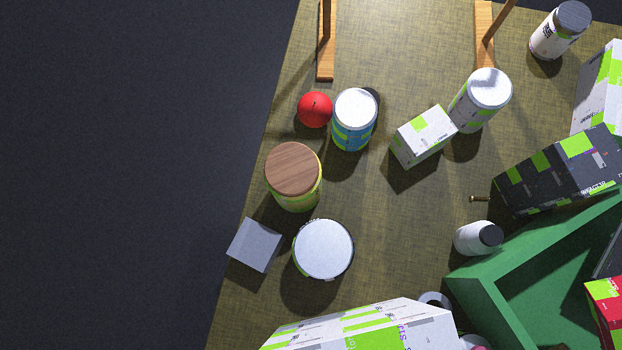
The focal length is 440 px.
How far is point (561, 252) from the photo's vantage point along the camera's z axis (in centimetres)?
70.6

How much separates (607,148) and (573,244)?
0.760 ft

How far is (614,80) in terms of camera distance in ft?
2.192

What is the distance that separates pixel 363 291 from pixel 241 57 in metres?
1.139

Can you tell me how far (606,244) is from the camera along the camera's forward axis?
70.7 cm

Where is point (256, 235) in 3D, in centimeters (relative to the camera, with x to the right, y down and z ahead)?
(-8.2, 9.0, 66.9)

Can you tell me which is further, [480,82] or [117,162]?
[117,162]

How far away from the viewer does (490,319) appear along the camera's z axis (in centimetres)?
58.8

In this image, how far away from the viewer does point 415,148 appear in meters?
0.659

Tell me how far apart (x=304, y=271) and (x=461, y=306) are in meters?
0.268

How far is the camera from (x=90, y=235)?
1.483 metres

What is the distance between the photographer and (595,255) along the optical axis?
704 mm

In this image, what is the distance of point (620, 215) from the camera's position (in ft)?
2.349

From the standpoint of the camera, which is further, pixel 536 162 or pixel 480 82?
pixel 480 82

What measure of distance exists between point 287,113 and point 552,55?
464mm

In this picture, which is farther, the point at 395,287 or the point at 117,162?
the point at 117,162

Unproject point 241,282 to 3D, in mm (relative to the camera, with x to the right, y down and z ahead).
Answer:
(-111, 173, 716)
